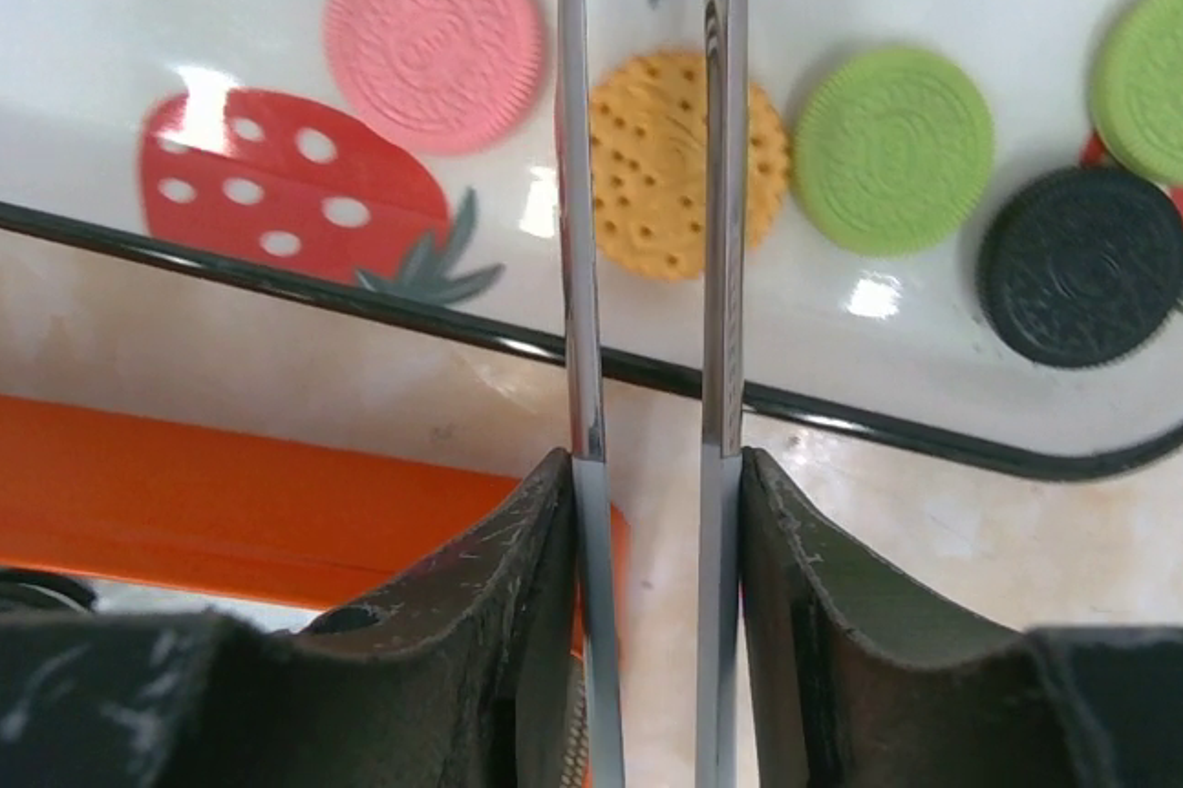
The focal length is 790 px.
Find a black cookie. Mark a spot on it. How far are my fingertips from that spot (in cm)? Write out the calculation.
Where the fingertips would meet: pixel (663, 463), depth ≈ 14.9 cm
Black cookie: pixel (1081, 266), depth ≈ 17.5 cm
Forward = object depth - fingertip depth = 17.5 - 14.9 = 2.6 cm
Right of the fingertips ≈ 9.2 cm
Down from the fingertips ≈ -4.0 cm
Straight-line distance = √(forward² + right² + down²) = √(2.6² + 9.2² + (-4.0)²) = 10.4 cm
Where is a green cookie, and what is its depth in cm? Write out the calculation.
Location: (893, 149)
Edges: (893, 44), (893, 256)
Size in the image = 256 - 44 = 212 px
True size ≈ 4.5 cm
Distance = focal length · true size / size in the image = 790 · 4.5 / 212 = 16.8 cm
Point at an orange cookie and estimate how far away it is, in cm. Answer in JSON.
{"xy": [659, 139], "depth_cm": 16.7}
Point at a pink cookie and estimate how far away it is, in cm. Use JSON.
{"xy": [436, 39], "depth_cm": 16.5}
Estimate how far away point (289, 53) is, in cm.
16.7
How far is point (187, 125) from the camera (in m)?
0.170
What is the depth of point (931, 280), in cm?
18.4
